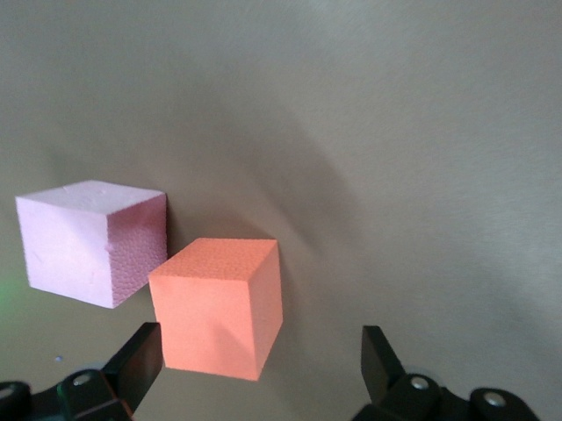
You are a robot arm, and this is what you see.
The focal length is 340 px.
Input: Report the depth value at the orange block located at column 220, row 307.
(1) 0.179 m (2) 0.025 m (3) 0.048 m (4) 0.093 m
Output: 1
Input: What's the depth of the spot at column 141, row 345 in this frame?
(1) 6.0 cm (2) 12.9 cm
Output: 2
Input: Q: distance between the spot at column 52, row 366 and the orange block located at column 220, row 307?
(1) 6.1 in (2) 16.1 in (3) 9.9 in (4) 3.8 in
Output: 3
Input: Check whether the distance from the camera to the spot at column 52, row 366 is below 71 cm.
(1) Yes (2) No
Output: 1
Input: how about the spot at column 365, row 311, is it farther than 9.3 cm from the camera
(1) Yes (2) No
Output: 1
